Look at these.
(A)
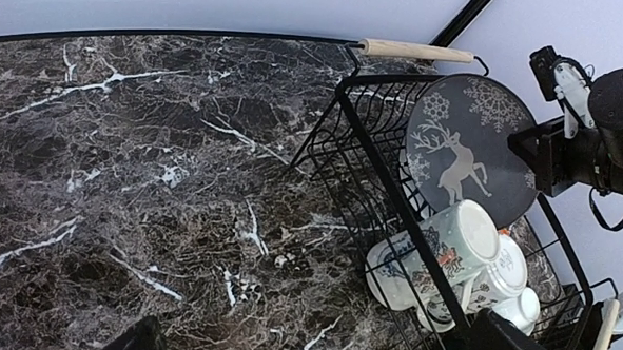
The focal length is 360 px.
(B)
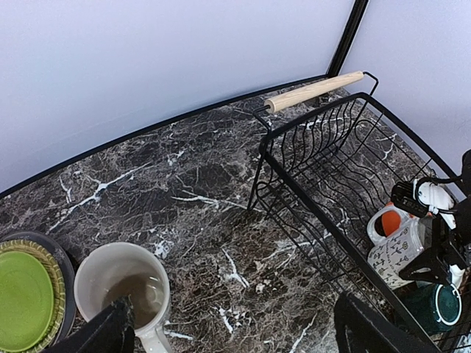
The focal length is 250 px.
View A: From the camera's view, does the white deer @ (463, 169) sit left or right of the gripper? right
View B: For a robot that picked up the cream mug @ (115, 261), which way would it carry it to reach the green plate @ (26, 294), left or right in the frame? left
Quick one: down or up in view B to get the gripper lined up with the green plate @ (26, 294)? down
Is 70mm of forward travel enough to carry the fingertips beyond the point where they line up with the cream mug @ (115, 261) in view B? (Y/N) N
